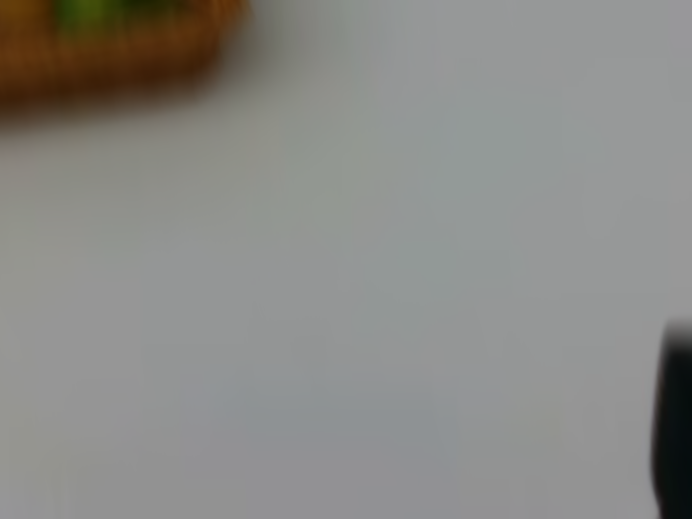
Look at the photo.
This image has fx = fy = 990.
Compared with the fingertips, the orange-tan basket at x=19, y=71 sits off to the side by 0.112 metres left.
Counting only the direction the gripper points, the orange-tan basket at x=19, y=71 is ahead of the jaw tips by 0.355 metres.
